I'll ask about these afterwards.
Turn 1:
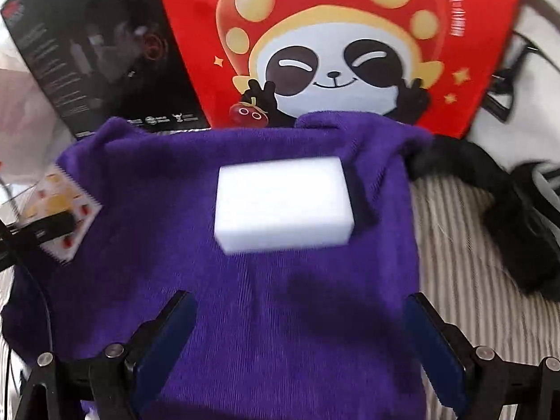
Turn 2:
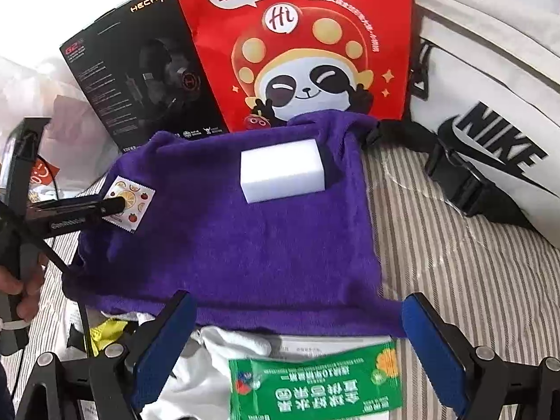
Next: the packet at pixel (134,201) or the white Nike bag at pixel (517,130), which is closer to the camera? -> The white Nike bag.
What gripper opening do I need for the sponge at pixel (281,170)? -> 8.0 centimetres.
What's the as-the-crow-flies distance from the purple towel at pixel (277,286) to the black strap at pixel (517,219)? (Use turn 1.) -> 17.4 centimetres.
